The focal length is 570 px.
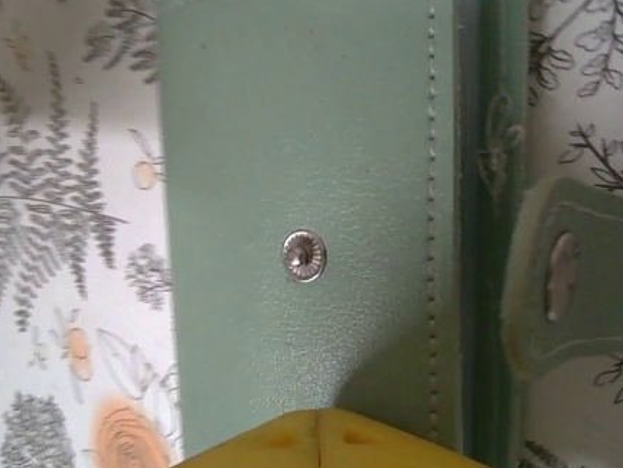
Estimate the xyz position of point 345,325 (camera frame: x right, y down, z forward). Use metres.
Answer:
(0.005, 0.015, 0.091)

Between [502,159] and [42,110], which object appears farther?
[42,110]

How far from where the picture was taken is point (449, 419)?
0.084 meters

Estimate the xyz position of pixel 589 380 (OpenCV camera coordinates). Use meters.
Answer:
(0.046, 0.024, 0.094)

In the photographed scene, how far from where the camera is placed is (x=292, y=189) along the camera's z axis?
95mm

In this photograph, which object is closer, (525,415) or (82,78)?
(525,415)

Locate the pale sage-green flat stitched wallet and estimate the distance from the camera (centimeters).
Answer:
(307, 136), 9.3 centimeters

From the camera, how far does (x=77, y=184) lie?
17.5 cm

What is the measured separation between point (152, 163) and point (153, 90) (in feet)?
0.064

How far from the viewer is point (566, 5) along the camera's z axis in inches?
3.52

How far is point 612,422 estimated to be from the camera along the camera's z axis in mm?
93

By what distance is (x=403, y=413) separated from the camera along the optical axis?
0.087 meters

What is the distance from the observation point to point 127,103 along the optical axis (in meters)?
0.156

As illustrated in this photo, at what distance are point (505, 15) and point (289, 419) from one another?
0.071 m

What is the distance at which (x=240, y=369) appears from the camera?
0.107 metres

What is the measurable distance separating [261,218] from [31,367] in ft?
0.491

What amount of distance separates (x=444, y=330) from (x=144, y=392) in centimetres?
11.3
